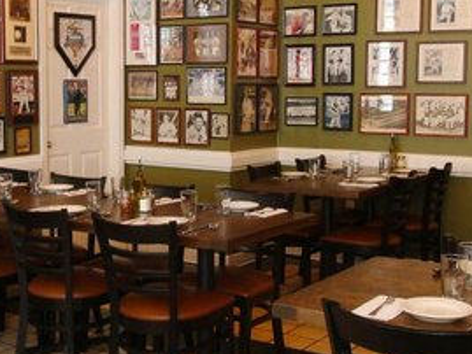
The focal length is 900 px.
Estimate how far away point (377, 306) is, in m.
2.725
